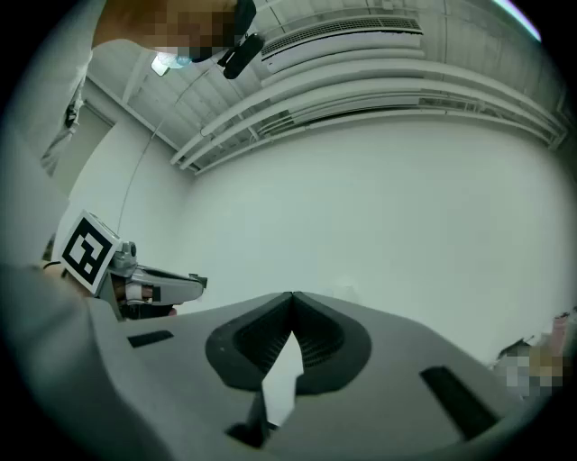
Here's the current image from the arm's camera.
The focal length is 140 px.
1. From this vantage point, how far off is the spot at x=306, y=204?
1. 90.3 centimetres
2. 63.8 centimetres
1
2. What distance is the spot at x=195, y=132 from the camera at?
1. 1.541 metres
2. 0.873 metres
1
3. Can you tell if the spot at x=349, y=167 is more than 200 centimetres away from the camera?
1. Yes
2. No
2
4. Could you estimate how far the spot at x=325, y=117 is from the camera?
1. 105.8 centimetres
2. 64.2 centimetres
1
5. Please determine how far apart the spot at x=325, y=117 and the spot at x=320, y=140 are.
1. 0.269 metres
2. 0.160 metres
1
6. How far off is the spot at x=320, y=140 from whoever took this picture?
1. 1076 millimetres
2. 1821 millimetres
1
